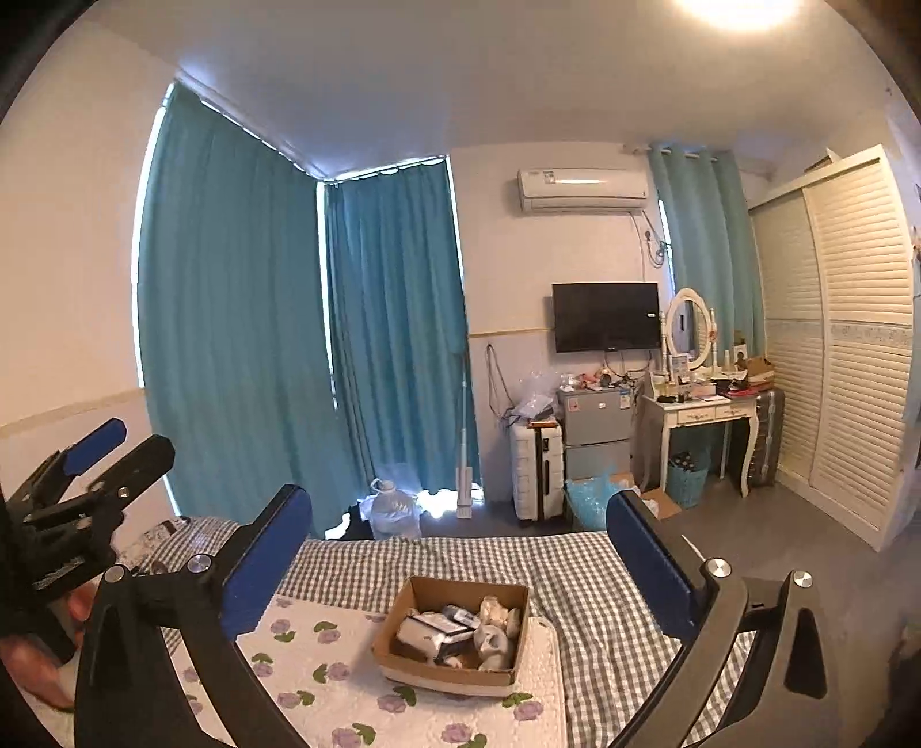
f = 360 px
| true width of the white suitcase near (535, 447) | 11 inches. |
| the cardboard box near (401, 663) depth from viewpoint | 16 inches. |
